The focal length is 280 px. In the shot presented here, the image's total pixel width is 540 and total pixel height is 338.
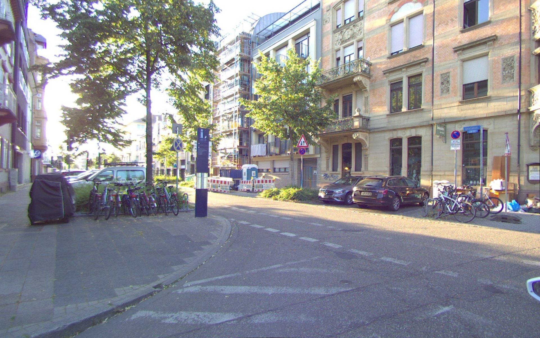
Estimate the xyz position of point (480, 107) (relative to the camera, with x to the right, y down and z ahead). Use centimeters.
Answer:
(1087, -320, 1444)

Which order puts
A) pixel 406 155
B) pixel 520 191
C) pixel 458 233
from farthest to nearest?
1. pixel 406 155
2. pixel 520 191
3. pixel 458 233

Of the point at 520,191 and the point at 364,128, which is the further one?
the point at 364,128

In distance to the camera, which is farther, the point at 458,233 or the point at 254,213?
the point at 254,213

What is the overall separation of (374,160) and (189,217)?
14.7 m

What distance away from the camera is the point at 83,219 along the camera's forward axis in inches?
299

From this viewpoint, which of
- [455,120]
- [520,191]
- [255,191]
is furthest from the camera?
[255,191]

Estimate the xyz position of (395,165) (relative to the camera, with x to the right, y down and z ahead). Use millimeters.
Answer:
(8736, -375, 19557)

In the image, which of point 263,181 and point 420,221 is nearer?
point 420,221

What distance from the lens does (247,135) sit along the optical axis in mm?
32361

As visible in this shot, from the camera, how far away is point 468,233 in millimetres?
7253

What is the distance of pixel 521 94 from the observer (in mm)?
13232

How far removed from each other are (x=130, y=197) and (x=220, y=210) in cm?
333

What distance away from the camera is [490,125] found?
14115mm

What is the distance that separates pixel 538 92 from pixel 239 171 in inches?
838

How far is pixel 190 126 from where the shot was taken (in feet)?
105

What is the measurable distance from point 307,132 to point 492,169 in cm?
1013

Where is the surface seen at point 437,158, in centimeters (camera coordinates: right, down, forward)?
(959, -68, 1605)

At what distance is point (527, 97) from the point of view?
515 inches

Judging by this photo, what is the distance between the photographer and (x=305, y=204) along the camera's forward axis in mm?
13601

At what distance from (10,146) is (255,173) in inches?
699

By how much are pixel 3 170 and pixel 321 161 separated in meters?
21.5

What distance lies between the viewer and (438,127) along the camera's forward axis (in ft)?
50.8
